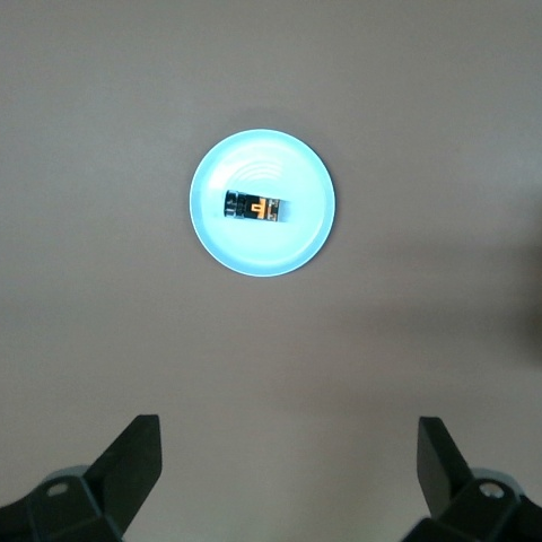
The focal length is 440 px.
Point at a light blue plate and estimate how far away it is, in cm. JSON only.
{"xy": [259, 163], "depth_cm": 56.1}
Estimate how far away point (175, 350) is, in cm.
61.2
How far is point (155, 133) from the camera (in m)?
0.563
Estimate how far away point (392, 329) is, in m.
0.600
